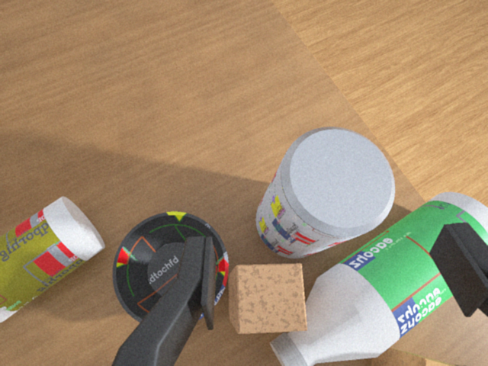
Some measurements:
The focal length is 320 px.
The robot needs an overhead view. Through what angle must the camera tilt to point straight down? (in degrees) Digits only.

20

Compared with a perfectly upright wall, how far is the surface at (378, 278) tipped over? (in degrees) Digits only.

66

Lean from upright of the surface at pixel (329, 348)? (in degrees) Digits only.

56

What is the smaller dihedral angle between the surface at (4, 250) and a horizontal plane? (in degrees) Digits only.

13

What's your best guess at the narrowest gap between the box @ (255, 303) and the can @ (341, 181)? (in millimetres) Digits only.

17

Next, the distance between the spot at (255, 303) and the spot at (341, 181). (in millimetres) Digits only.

80

